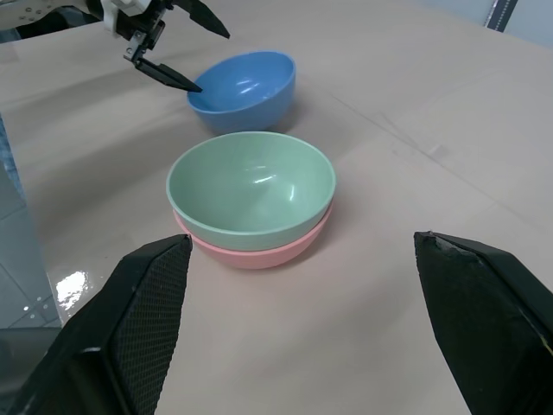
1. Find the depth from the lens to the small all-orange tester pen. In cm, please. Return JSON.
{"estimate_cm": null}
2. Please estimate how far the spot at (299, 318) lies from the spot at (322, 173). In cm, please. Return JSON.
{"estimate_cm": 12.1}
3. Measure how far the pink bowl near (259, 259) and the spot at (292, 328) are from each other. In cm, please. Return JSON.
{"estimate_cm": 6.1}
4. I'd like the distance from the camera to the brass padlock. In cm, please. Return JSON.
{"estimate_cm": null}
